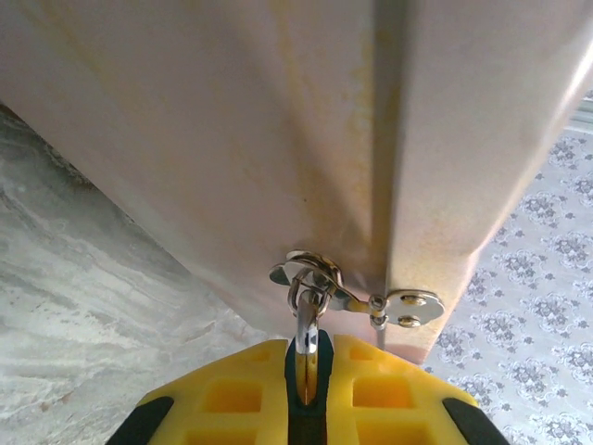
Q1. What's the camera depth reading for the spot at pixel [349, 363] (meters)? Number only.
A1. 0.075

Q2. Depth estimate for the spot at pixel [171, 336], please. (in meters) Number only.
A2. 0.185

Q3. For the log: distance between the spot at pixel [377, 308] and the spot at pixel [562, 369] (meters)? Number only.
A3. 0.684

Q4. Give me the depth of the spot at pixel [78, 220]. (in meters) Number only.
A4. 0.119

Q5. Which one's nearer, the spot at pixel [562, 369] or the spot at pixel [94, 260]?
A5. spot at pixel [94, 260]

